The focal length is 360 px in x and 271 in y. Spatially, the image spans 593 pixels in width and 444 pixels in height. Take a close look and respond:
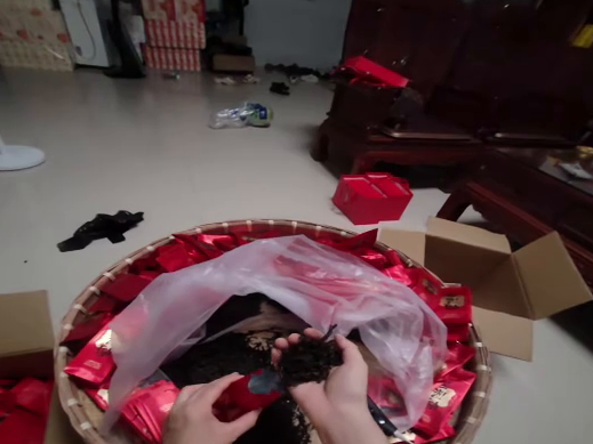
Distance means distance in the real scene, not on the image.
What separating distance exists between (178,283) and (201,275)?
1.50 inches

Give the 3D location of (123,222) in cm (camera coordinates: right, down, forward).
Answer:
(-68.3, 0.6, 140.9)

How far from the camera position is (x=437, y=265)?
5.551 ft

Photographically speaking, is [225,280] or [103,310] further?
[103,310]

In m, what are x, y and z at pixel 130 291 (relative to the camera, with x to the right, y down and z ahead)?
(-0.279, 0.154, 0.573)

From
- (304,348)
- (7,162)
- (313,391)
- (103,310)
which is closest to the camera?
(313,391)

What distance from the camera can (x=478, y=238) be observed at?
1.267 meters

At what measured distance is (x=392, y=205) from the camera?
1780 millimetres

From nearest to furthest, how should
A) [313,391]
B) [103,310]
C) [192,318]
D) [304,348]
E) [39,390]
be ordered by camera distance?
[313,391] → [304,348] → [192,318] → [103,310] → [39,390]

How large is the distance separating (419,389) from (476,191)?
1.417m

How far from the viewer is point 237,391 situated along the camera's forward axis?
386 millimetres

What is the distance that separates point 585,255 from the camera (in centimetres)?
127.0

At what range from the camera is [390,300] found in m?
0.523

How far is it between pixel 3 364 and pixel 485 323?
1.138 meters

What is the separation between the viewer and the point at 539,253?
1091 millimetres

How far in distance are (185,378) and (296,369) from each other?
0.768 ft

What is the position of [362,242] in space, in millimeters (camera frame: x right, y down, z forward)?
(133, 57, 722)

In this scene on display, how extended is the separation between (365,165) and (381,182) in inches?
7.73

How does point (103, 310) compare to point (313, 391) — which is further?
point (103, 310)

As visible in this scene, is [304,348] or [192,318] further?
[192,318]

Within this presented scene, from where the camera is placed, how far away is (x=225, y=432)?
331 millimetres

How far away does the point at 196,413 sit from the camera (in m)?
0.328

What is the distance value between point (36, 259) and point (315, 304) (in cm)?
125.9
